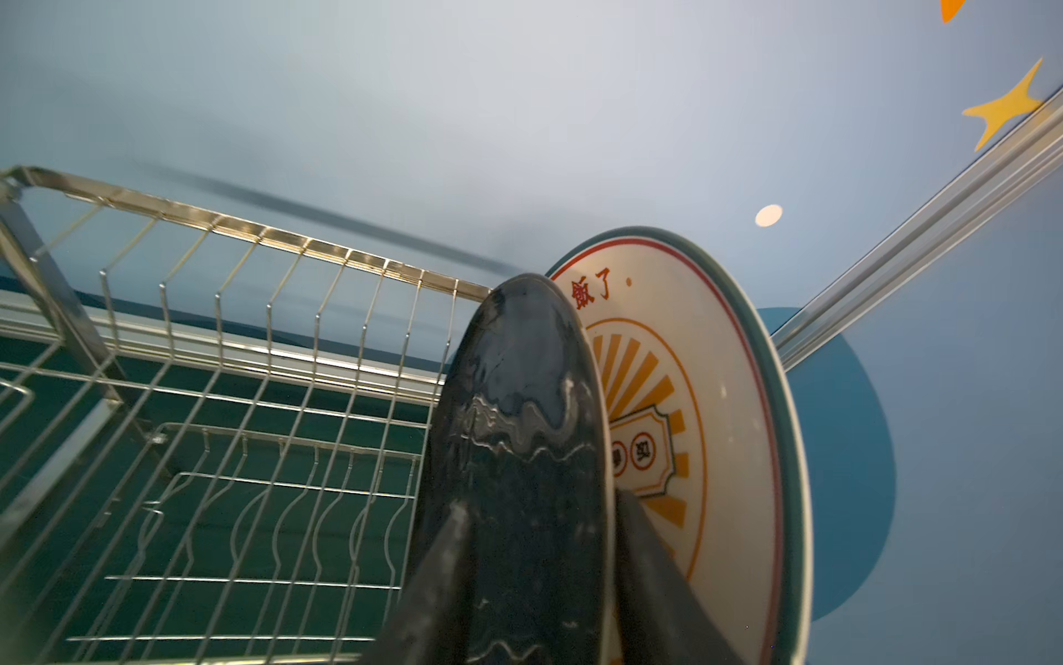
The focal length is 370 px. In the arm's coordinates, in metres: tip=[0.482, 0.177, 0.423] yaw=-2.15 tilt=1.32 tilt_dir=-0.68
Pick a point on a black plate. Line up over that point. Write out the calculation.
Black plate: at (518, 404)
Spot straight below the gripper: (534, 524)
Gap right in the image ≈ -0.004 m
Gap up in the image ≈ 0.036 m
Image right, in the arm's axes = (cos(yaw), sin(yaw)) = (cos(-2.15), sin(-2.15)) = (-0.547, -0.837)
Image up, in the arm's axes = (-sin(yaw), cos(yaw)) = (0.837, -0.547)
Move = gap right * image right + gap up * image up = -0.004 * (-0.547, -0.837) + 0.036 * (0.837, -0.547) = (0.032, -0.016) m
Target = tip + move = (0.482, 0.177) + (0.032, -0.016) = (0.514, 0.161) m
Length of the move = sqrt(0.032^2 + (-0.016)^2) = 0.036 m
Lined up before the move (within 0.02 m)? 0.036 >= 0.02, so no
